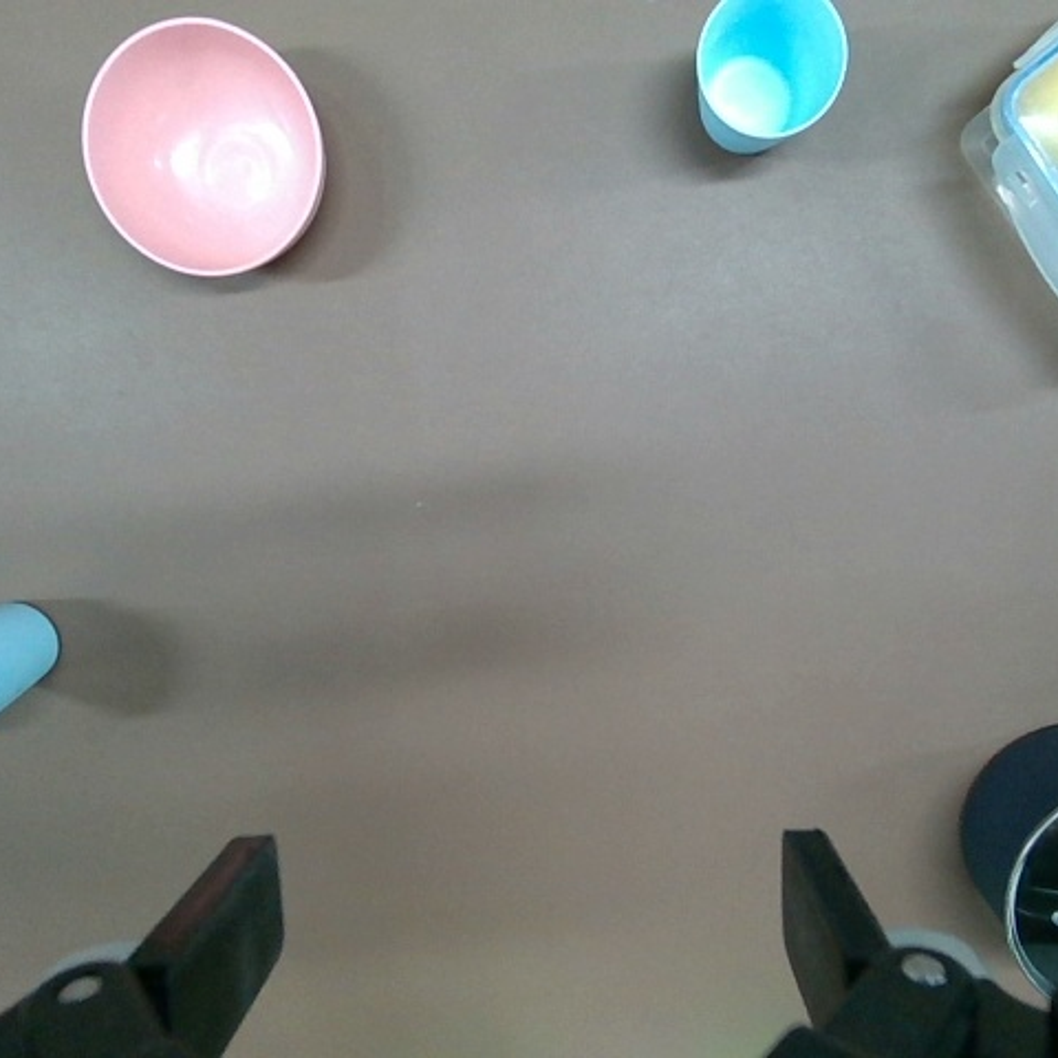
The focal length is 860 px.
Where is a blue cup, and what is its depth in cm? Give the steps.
Position in the image: (770, 60)
Endpoints: (697, 77), (843, 77)
Size in pixels = 843 - 697 = 146 px
Physical size ≈ 8.3 cm
Distance from the camera = focal length × physical size / size in pixels = 860 × 8.3 / 146 = 48.9 cm
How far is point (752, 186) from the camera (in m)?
0.517
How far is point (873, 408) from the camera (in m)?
0.543
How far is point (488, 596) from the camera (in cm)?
57.5
